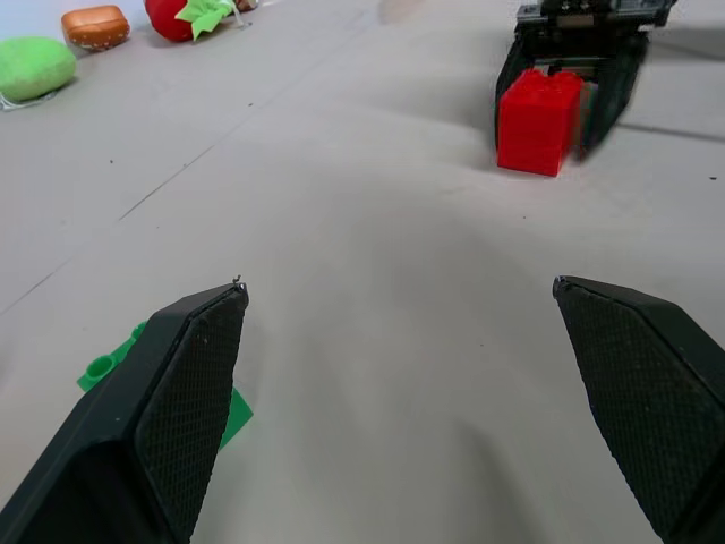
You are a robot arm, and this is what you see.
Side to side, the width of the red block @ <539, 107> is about 0.039 m.
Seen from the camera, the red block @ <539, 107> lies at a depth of 0.209 m.
